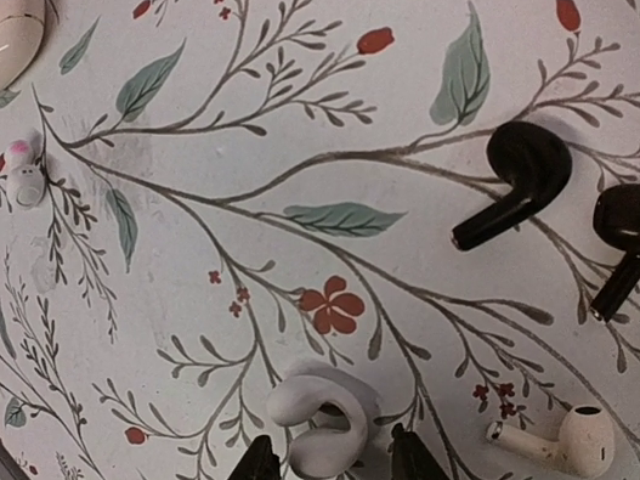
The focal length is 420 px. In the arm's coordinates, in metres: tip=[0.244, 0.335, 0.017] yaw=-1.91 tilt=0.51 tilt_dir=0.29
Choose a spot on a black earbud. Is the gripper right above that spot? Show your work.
Black earbud: pixel (528, 156)
Where the gripper would land: (337, 447)
Error right in the picture: about 0.043 m
Error up in the picture: about 0.068 m
Picture right, in the arm's axes = (cos(yaw), sin(yaw)) = (cos(-1.91), sin(-1.91)) = (-0.333, -0.943)
Picture up, in the arm's axes = (-sin(yaw), cos(yaw)) = (0.943, -0.333)
Move = error right * picture right + error up * picture up = 0.043 * (-0.333, -0.943) + 0.068 * (0.943, -0.333) = (0.050, -0.063) m
New position = tip + move = (0.244, 0.335) + (0.050, -0.063) = (0.294, 0.272) m
Length of the move = sqrt(0.050^2 + (-0.063)^2) = 0.080 m
Lined up (within 0.02 m)? 0.080 >= 0.02, so no
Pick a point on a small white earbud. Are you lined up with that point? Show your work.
Small white earbud: pixel (583, 451)
Where the gripper would land: (337, 447)
Error right in the picture: about 0.059 m
Error up in the picture: about 0.005 m
Picture right, in the arm's axes = (cos(yaw), sin(yaw)) = (cos(-1.91), sin(-1.91)) = (-0.333, -0.943)
Picture up, in the arm's axes = (-sin(yaw), cos(yaw)) = (0.943, -0.333)
Move = error right * picture right + error up * picture up = 0.059 * (-0.333, -0.943) + 0.005 * (0.943, -0.333) = (-0.015, -0.057) m
New position = tip + move = (0.244, 0.335) + (-0.015, -0.057) = (0.229, 0.278) m
Length of the move = sqrt((-0.015)^2 + (-0.057)^2) = 0.059 m
Lined up (within 0.02 m)? 0.059 >= 0.02, so no
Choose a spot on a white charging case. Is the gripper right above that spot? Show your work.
White charging case: pixel (5, 44)
Where the gripper would land: (337, 447)
Error right in the picture: about -0.129 m
Error up in the picture: about 0.132 m
Picture right, in the arm's axes = (cos(yaw), sin(yaw)) = (cos(-1.91), sin(-1.91)) = (-0.333, -0.943)
Picture up, in the arm's axes = (-sin(yaw), cos(yaw)) = (0.943, -0.333)
Move = error right * picture right + error up * picture up = -0.129 * (-0.333, -0.943) + 0.132 * (0.943, -0.333) = (0.167, 0.078) m
New position = tip + move = (0.244, 0.335) + (0.167, 0.078) = (0.411, 0.413) m
Length of the move = sqrt(0.167^2 + 0.078^2) = 0.184 m
Lined up (within 0.02 m)? 0.184 >= 0.02, so no
